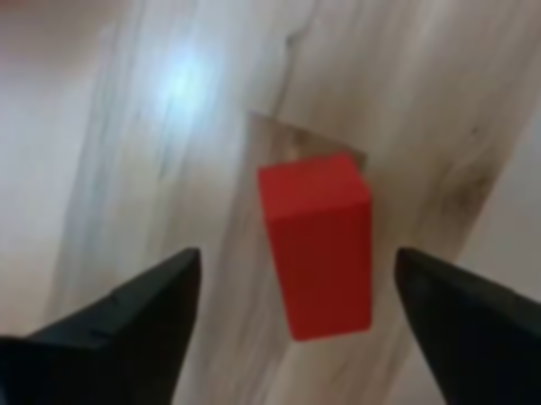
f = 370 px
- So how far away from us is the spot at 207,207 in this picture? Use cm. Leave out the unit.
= 12.2
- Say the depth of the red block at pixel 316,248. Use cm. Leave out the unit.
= 9.8
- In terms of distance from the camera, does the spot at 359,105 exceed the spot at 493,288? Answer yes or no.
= yes
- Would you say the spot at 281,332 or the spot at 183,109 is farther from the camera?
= spot at 281,332
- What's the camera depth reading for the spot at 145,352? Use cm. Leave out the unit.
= 7.4
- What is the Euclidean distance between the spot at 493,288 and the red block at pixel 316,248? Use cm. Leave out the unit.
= 4.2
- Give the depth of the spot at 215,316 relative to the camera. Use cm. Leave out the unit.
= 13.2
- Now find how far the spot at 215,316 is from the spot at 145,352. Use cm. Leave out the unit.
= 5.9
